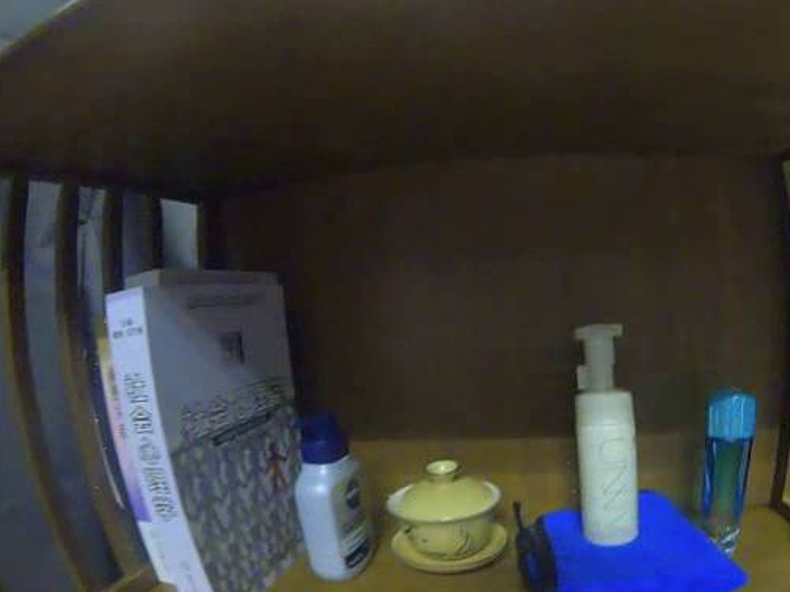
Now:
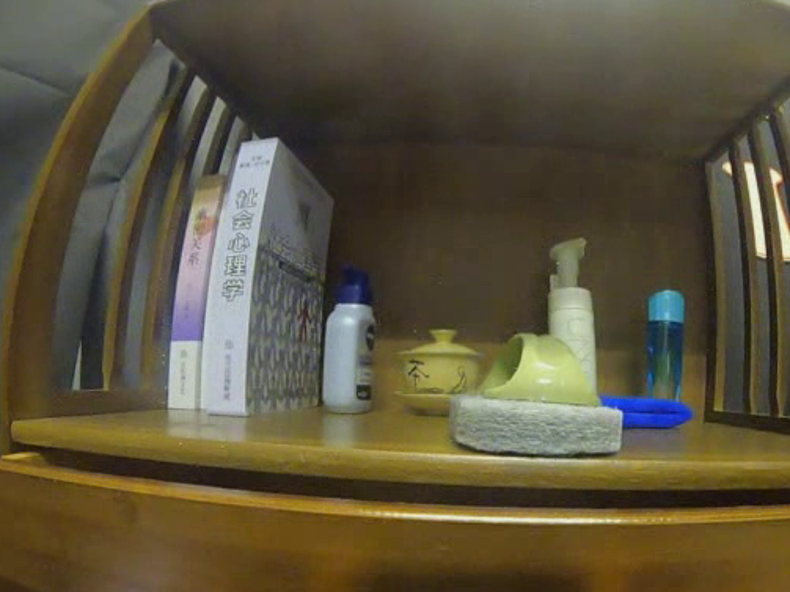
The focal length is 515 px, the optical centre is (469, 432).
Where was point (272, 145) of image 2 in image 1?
[139, 295]
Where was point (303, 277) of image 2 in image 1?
[259, 419]
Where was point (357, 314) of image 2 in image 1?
[328, 479]
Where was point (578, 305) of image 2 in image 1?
[615, 419]
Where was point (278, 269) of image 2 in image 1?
[215, 448]
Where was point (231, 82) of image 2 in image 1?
[90, 170]
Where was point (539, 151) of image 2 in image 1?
[550, 160]
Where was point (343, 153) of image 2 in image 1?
[289, 195]
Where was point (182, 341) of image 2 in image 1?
[148, 522]
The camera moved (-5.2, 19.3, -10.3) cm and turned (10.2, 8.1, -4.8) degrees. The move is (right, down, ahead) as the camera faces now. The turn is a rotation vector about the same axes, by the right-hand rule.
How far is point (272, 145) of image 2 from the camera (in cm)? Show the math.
In image 1: (139, 295)
Lens distortion: too large to triangulate
Depth by eye ≈ 31.6 cm
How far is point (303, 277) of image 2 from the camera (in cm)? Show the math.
In image 1: (259, 419)
Lens distortion: too large to triangulate
Depth by eye ≈ 42.2 cm
